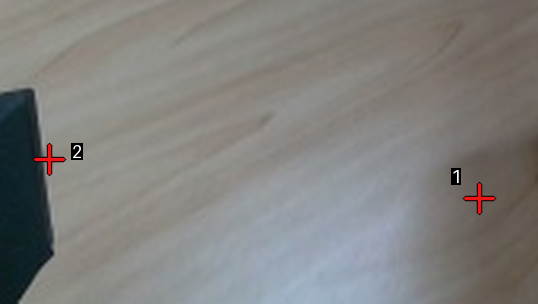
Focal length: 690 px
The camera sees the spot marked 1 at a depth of 21.2 cm.
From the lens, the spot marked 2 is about 20.6 cm away.
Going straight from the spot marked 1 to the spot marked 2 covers 13.1 cm.
